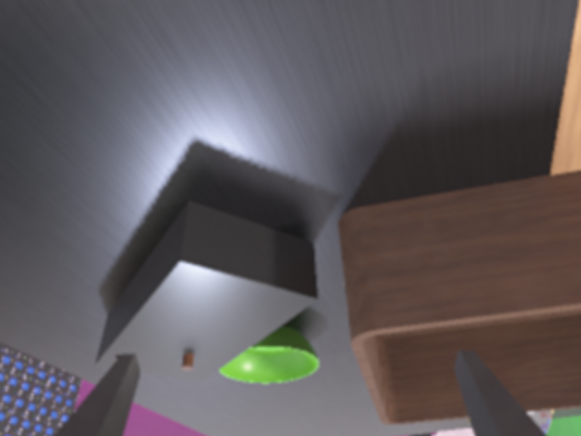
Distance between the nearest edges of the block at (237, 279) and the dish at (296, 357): 0.7 cm
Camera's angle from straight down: 53°
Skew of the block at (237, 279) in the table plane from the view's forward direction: 33°
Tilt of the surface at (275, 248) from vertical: 0°
